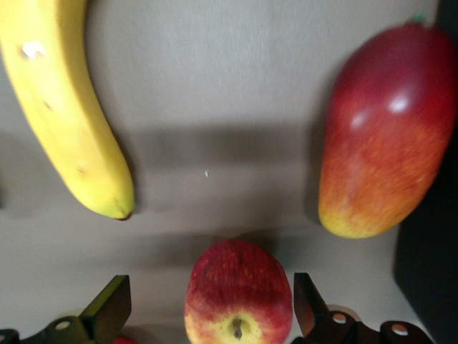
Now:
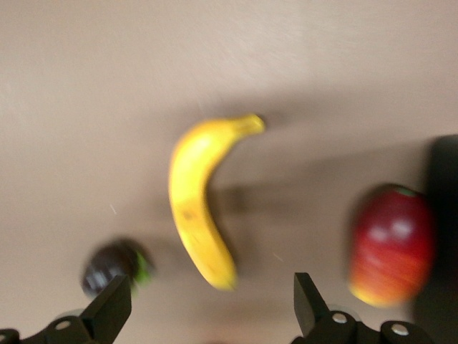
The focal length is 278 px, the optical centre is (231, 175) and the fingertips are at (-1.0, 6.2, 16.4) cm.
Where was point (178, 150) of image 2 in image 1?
out of view
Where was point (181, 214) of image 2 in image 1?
[12, 49]
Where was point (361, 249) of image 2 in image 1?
[347, 133]
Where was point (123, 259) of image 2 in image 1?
out of view
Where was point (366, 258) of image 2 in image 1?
[355, 147]
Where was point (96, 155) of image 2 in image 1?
out of view
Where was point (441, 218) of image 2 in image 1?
out of view
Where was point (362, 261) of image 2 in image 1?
[348, 153]
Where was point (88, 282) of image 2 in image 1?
out of view
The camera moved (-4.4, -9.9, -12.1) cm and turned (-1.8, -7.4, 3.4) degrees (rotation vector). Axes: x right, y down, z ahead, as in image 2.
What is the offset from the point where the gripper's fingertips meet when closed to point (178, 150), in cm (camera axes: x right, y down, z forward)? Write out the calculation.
Match in image 1: out of view, so can't triangulate
Estimated depth ≈ 25.3 cm
Right of the camera = (x - centre x) * depth / focal length = (178 - 231) * 25.3 / 278 = -4.8 cm
Down from the camera = (y - centre y) * depth / focal length = (150 - 175) * 25.3 / 278 = -2.3 cm
Offset = (right, down, depth) - fingertips = (-4.8, -2.3, 25.3) - (-1.0, 6.2, 16.4) = (-3.8, -8.5, 8.9) cm
Between the fingers? no
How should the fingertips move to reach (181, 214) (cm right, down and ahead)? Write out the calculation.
Match in image 1: (12, 49)
Lens distortion: small
Without the rotation = (12, 49) rotated by (1.8, 7.4, -3.4) degrees = (56, 61)
Parallax in y = 61 - 214 = -153 px
Pixels from centre = 61 - 175 = -114 px
Depth = (focal length * move down - pixels from centre * move ahead) / parallax = (278 * (-9.9) - (-114) * (-12.1)) / (-153) = (-2752.2 - 1379.4) / (-153) = -4131.6 / (-153) = 27.0 cm
Right of the camera = (x - centre x) * depth / focal length = (181 - 231) * 27.0 / 278 = -4.9 cm
Down from the camera = (y - centre y) * depth / focal length = (214 - 175) * 27.0 / 278 = 3.8 cm
Offset = (right, down, depth) - fingertips = (-4.9, 3.8, 27.0) - (-1.0, 6.2, 16.4) = (-3.9, -2.4, 10.6) cm
Between the fingers? no
